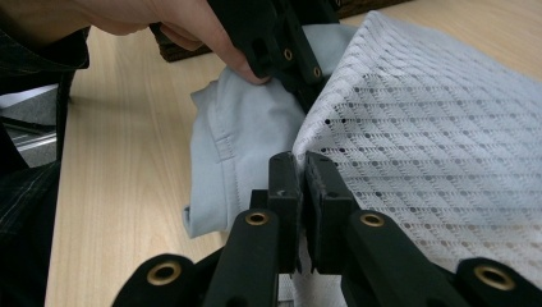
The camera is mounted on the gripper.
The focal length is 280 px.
Which is nearer to the camera, would you say: the spot at x=278, y=40 or the garment at x=243, y=134? Format: JSON -> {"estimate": "spot at x=278, y=40"}
Depth-wise, how much farther is the spot at x=206, y=201 than the spot at x=309, y=210 (metres)? Round it. Format: JSON -> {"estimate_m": 0.05}
Straight-line distance, the spot at x=309, y=210 to the garment at x=243, y=134 (metres)? Round it. Format: JSON -> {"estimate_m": 0.08}
At what distance from the camera does the spot at x=371, y=118 appear (metres)? Round it. Format: JSON -> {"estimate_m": 0.14}
Is the spot at x=118, y=102 set back farther from the camera than the spot at x=262, y=56? Format: JSON -> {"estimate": true}
What distance is the spot at x=239, y=77 from the camera at (metres)? Round it. Format: JSON -> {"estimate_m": 0.16}
